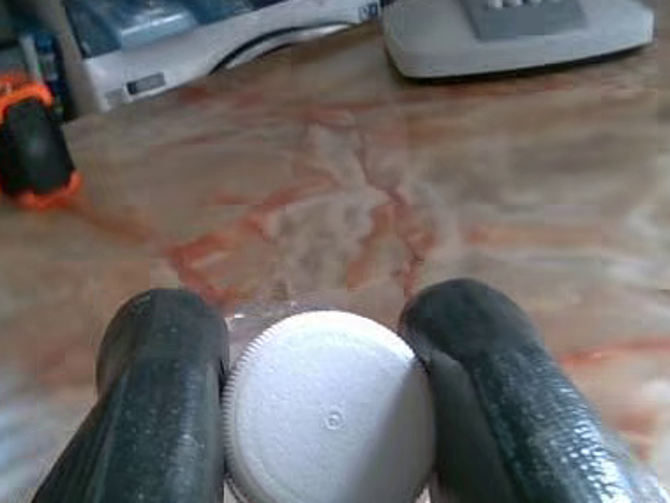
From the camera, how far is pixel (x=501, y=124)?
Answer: Approximately 0.600m
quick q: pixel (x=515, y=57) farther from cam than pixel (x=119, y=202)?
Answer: Yes
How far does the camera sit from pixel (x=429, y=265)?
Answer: Approximately 0.424m
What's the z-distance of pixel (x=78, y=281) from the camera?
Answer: Approximately 0.460m
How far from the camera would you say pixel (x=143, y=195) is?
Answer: Approximately 0.566m
